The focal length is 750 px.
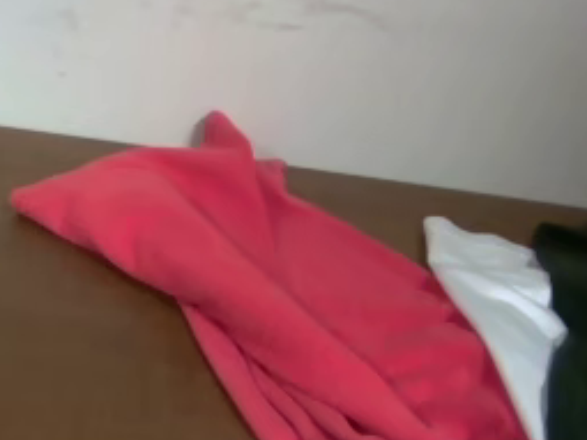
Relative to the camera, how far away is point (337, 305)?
1.533 ft

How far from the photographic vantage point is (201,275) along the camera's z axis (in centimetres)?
41.8

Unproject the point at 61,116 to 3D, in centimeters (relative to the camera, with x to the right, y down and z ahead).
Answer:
(-19.5, -8.8, 60.8)

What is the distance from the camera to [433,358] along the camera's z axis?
16.65 inches

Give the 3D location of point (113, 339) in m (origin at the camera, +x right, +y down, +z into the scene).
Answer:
(-0.096, 0.065, 0.393)

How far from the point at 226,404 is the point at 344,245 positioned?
0.19 meters

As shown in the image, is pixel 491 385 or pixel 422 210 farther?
pixel 422 210

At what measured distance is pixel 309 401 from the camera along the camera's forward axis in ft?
1.19

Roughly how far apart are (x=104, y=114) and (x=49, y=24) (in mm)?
87

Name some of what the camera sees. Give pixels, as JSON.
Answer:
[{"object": "red garment", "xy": [314, 309]}]

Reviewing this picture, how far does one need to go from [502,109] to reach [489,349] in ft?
0.98

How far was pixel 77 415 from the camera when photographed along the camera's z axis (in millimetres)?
337

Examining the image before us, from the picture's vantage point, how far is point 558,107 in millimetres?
673

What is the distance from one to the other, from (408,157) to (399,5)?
13.1cm

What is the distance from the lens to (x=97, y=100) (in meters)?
0.61

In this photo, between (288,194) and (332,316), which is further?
(288,194)

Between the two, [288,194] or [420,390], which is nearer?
[420,390]

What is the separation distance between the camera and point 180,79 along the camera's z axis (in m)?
0.61
